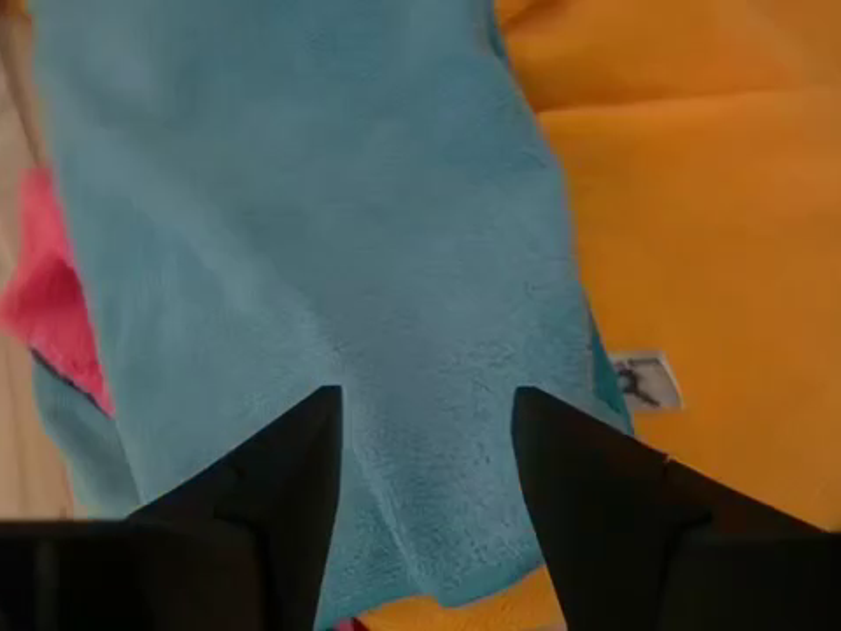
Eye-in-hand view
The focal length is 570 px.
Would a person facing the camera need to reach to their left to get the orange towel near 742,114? yes
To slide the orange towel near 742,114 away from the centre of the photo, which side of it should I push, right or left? left
